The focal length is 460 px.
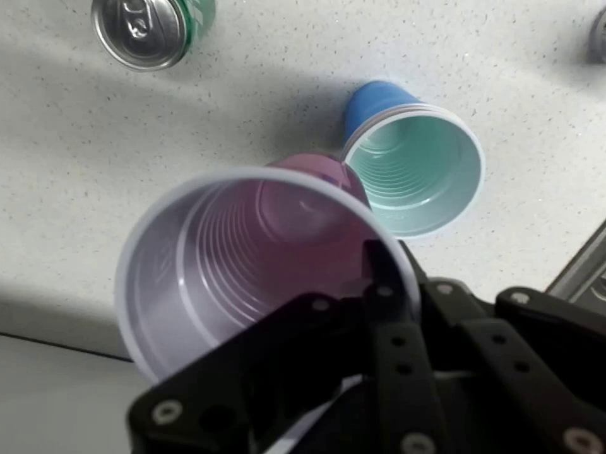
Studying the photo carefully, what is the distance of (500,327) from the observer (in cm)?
10.2

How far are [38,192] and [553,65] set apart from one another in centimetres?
48.4

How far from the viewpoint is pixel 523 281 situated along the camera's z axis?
1.689 ft

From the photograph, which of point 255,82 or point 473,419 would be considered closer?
point 473,419

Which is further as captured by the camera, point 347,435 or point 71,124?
point 71,124

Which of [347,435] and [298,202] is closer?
[347,435]

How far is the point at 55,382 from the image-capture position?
1.763 ft

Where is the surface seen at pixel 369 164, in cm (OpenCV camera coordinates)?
(5.7, -5.3, 39.4)

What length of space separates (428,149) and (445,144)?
0.079 ft

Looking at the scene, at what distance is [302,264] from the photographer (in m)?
0.228

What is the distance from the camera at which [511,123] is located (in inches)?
16.33

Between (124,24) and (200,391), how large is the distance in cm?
24.8

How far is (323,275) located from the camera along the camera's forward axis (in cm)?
22.4

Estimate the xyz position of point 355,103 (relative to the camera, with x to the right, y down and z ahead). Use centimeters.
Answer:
(4.1, -9.9, 36.9)

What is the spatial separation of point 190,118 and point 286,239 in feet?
0.742

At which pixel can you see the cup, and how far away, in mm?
(223,251), 205 mm

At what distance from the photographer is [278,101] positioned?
404mm

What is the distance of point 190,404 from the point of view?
8.8cm
